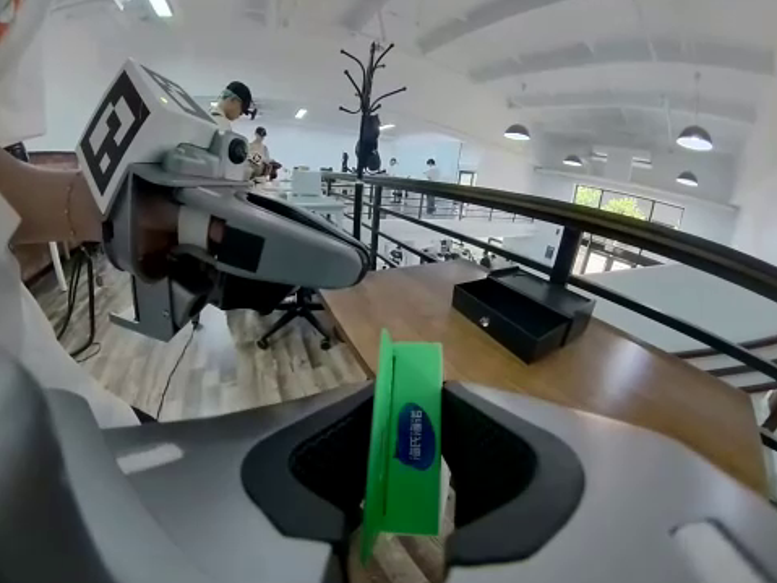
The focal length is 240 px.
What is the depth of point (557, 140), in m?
5.395
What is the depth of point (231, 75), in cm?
250.6
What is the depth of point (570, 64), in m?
3.103
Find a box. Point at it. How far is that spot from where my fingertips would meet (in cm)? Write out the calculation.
Where the fingertips would meet: at (406, 379), depth ~ 10.7 cm
Box: at (531, 314), depth ~ 52.5 cm
Forward = object depth - fingertip depth = 52.5 - 10.7 = 41.8 cm
Right of the fingertips ~ 25.5 cm
Down from the fingertips ~ 6.0 cm
Straight-line distance = sqrt(forward**2 + right**2 + down**2) = sqrt(41.8**2 + 25.5**2 + 6.0**2) = 49.3 cm
